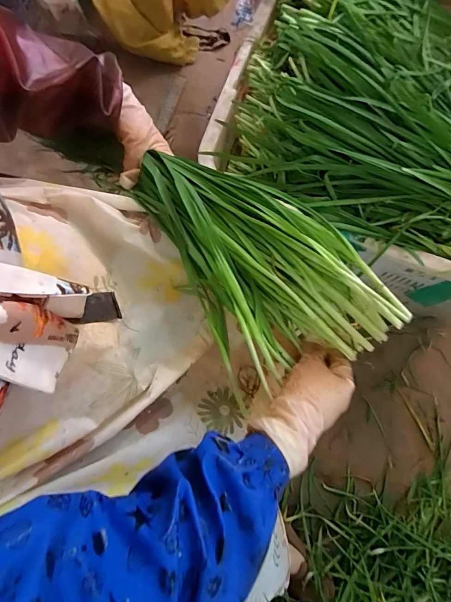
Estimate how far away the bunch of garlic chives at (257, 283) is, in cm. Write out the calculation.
Opposite edges: (176, 157), (352, 360)
Physical size ≈ 28.8 cm
Size in the image = √((352 - 176)² + (360 - 157)²) = 269 px
Focal length ≈ 360 px
Distance = focal length × physical size / size in the image = 360 × 28.8 / 269 = 38.5 cm
